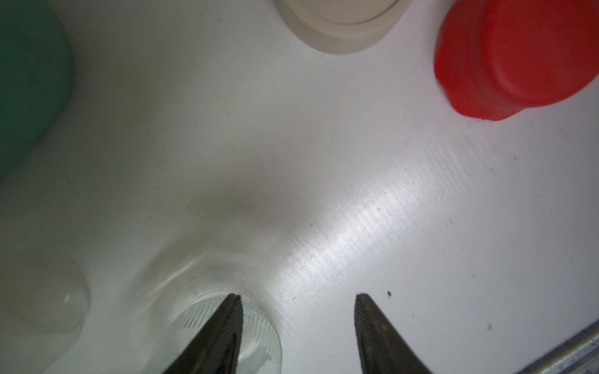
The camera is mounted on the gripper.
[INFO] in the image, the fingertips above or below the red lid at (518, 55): below
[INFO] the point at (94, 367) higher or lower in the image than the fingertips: lower
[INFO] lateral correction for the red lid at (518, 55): right
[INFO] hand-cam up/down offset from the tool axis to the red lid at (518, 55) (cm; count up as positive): +9.6
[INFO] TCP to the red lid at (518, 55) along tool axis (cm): 4.8
